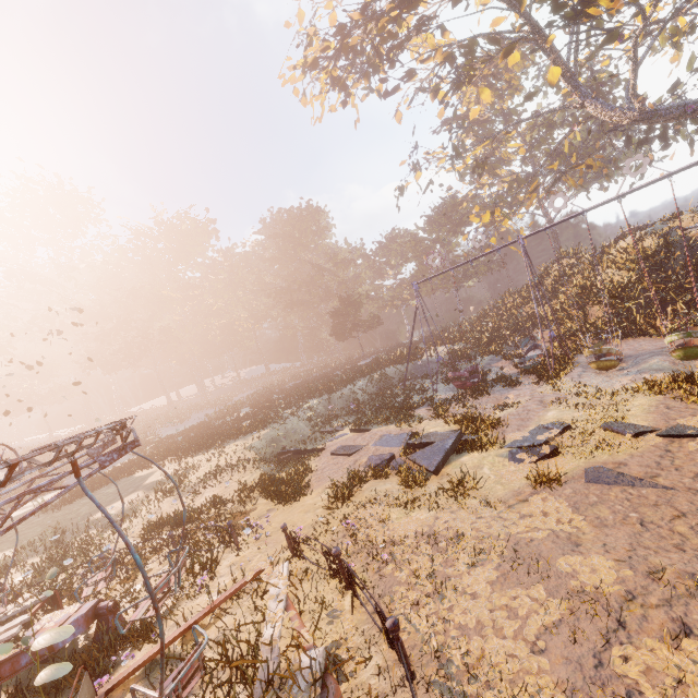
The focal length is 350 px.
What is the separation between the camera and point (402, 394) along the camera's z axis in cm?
2166

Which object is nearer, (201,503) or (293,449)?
(201,503)

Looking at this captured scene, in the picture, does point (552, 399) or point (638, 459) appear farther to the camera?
point (552, 399)

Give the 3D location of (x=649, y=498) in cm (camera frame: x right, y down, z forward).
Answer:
(531, 265, 616)

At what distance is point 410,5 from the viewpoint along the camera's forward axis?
61.5 feet

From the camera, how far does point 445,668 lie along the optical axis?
4.12 metres

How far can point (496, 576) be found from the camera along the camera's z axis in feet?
17.1

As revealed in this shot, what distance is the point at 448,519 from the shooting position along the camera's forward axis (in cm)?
697

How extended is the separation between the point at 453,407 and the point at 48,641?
13.7m

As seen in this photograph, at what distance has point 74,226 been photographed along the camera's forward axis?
55.6 meters

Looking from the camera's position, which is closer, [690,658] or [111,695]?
[690,658]

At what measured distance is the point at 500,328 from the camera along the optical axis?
28.6 m

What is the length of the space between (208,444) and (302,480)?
420 inches

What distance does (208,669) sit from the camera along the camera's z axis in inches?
211

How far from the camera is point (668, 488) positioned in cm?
625

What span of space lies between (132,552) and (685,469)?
8.97m

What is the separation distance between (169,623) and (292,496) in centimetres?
443

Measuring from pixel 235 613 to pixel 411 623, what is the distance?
350 cm

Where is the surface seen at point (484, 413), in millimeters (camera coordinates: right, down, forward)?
(4924, 2353, 12656)

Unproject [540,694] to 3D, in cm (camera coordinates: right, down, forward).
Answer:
(194, 349, 353)

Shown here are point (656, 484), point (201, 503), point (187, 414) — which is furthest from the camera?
point (187, 414)

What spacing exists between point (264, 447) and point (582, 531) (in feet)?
46.0

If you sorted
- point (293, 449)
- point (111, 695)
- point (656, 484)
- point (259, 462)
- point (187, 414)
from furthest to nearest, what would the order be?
point (187, 414) → point (293, 449) → point (259, 462) → point (656, 484) → point (111, 695)
